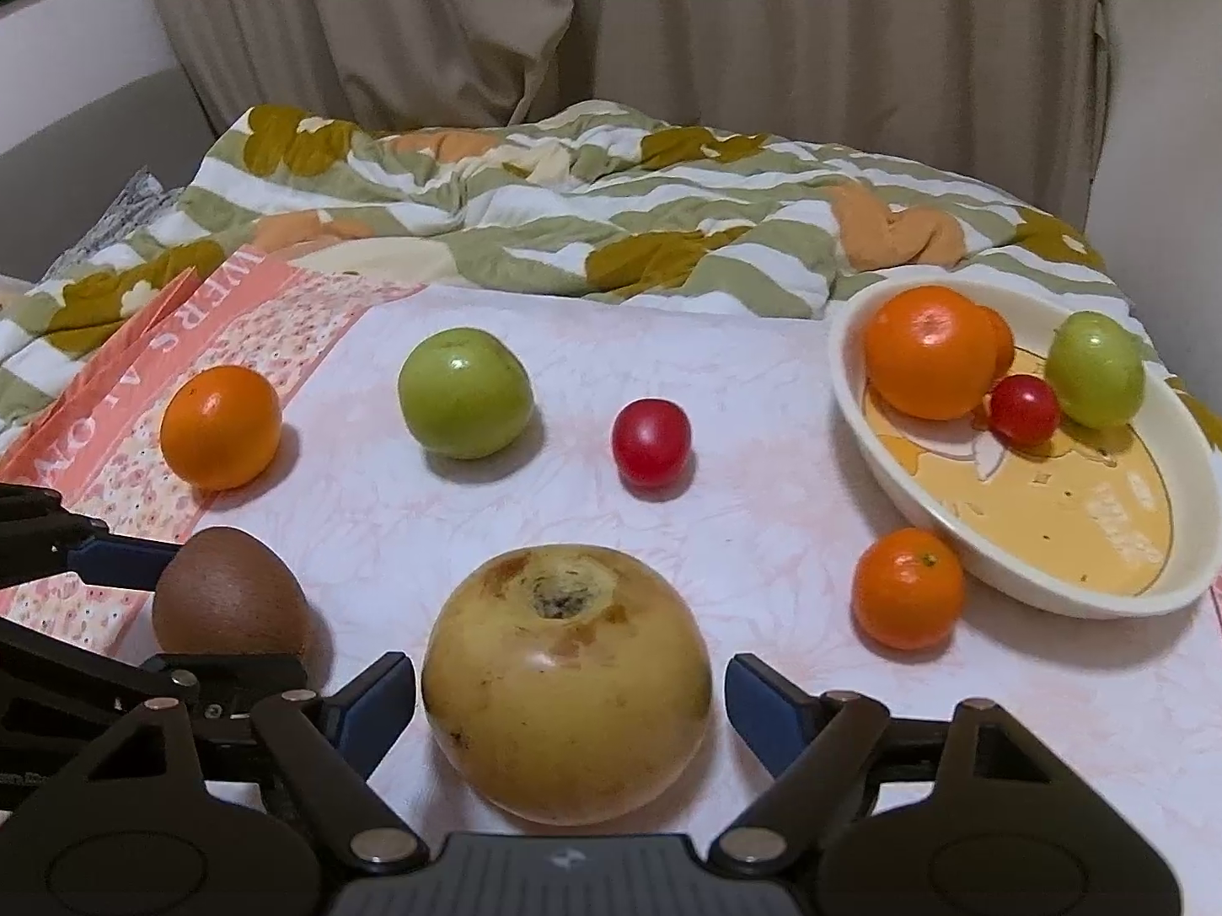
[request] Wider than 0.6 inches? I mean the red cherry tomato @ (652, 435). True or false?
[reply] true
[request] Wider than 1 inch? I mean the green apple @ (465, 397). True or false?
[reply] true
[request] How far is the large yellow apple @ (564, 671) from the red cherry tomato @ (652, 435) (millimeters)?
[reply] Looks like 119 millimeters.
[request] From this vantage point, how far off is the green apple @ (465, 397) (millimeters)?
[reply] Approximately 225 millimeters.
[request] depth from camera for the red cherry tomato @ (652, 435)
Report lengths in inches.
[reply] 8.8 inches or so.
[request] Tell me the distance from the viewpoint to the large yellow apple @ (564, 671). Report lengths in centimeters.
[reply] Depth: 12.5 centimeters.
